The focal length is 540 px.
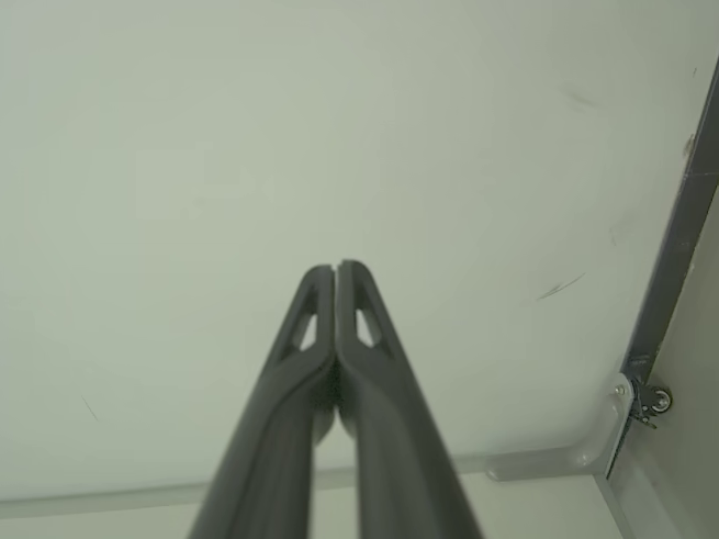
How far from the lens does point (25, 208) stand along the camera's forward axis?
0.538 meters

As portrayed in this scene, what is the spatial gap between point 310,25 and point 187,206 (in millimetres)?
226

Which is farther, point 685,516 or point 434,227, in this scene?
point 685,516

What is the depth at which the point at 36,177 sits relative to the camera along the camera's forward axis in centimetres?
52.0

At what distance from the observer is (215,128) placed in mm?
522

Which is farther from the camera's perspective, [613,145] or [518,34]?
[613,145]

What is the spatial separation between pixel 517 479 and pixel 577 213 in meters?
0.454

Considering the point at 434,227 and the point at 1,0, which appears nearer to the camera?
the point at 1,0

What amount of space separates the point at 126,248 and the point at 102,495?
0.508m

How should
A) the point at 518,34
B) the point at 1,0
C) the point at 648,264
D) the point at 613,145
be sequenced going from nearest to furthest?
the point at 1,0
the point at 518,34
the point at 613,145
the point at 648,264

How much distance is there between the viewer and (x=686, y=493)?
780mm

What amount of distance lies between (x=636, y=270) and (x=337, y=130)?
434mm

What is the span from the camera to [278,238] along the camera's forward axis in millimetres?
615

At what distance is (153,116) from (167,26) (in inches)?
3.41

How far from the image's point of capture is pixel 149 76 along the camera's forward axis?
0.479m

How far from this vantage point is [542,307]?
73.9 centimetres

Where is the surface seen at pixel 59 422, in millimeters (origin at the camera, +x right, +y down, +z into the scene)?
(-434, 223, 751)

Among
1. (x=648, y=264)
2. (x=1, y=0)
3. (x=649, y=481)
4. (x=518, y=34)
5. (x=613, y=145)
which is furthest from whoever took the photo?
(x=649, y=481)

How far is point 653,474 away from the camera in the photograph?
852 millimetres

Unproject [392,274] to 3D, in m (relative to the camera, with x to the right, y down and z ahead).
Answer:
(0.040, 0.007, 0.669)

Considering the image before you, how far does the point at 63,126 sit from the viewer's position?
0.493m

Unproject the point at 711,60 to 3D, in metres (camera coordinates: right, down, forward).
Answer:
(0.349, -0.207, 0.557)

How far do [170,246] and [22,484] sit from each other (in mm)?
558
